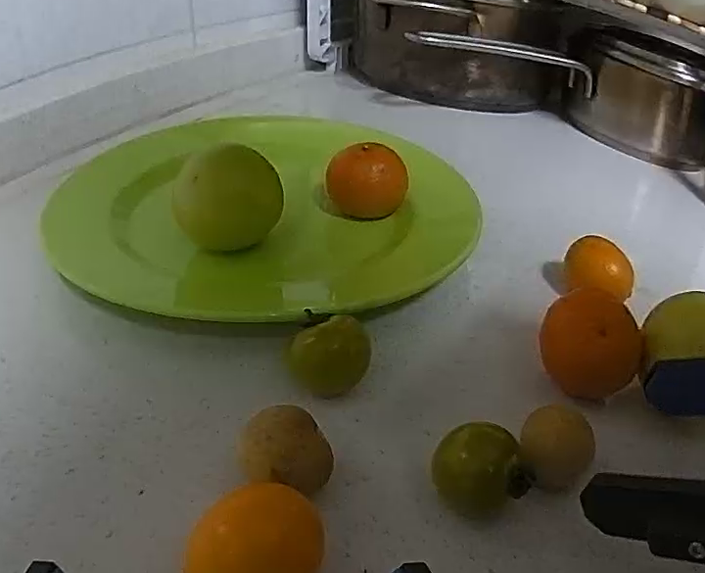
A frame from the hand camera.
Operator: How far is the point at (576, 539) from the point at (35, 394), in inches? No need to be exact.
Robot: Roughly 8 inches.
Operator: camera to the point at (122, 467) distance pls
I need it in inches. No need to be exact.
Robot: About 7 inches.
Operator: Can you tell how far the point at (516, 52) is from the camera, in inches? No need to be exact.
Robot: It's about 18 inches away.
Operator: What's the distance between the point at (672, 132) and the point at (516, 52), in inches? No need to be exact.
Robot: Close to 6 inches.
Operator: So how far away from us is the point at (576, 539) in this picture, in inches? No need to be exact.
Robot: Approximately 7 inches.
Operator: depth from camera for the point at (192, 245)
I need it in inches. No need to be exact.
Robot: 11 inches or so.
